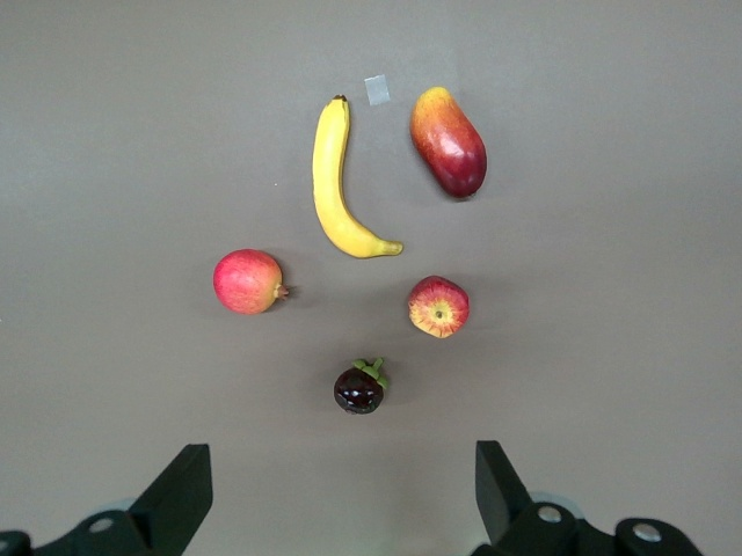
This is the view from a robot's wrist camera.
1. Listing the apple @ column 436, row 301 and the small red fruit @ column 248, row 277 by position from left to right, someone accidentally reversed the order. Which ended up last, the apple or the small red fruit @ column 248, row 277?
The small red fruit
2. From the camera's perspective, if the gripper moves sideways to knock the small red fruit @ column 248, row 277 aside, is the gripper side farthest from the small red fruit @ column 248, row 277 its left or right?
Right
